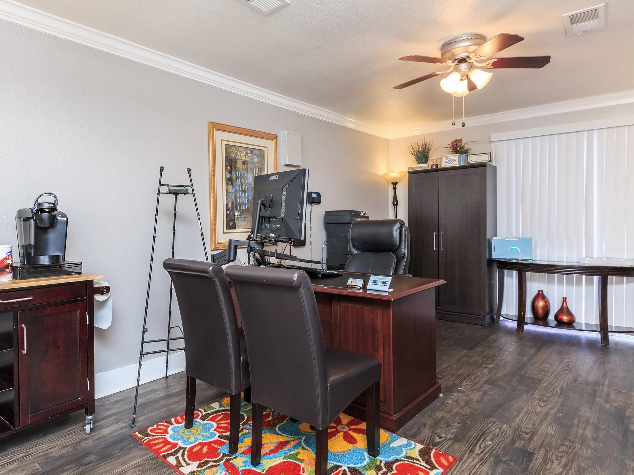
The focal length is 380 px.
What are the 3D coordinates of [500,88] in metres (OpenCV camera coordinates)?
(1.89, -1.54, 4.03)

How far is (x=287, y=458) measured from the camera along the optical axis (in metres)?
1.95

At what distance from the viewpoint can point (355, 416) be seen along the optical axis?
2389 mm

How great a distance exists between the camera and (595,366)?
3324 millimetres

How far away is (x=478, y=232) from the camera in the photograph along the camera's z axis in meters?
4.76

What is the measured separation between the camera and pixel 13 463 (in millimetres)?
1894

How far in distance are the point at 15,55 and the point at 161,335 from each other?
7.25 ft

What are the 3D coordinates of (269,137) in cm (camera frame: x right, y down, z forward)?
(-51, -105, 401)

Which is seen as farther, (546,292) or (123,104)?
(546,292)

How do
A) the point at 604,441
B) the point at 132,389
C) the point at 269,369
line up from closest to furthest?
the point at 269,369
the point at 604,441
the point at 132,389

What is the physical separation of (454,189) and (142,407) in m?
4.17

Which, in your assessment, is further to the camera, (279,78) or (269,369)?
(279,78)

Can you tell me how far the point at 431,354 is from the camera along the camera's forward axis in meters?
2.62

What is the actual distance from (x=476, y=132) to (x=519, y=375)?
3.36 meters

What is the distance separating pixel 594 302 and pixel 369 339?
357cm

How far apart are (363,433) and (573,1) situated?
293 centimetres

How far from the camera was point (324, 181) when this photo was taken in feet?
15.6

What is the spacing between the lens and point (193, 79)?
333 cm

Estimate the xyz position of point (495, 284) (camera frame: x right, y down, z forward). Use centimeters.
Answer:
(225, 60, 494)

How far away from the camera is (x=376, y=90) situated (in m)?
4.01

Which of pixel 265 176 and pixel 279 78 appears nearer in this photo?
pixel 265 176

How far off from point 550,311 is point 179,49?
4880 mm

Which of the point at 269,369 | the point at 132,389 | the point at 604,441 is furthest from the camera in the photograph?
the point at 132,389
